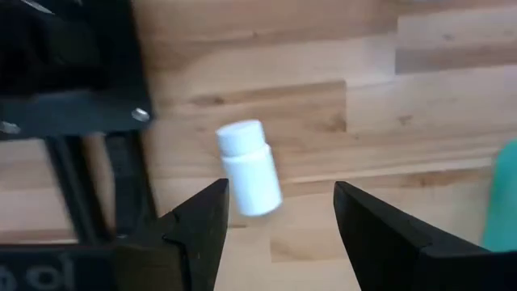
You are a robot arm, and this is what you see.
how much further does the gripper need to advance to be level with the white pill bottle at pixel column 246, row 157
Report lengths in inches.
Approximately 3.5 in.

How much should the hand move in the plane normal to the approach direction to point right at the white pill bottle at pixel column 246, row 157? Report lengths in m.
Left: 0.021 m, then down: 0.020 m.

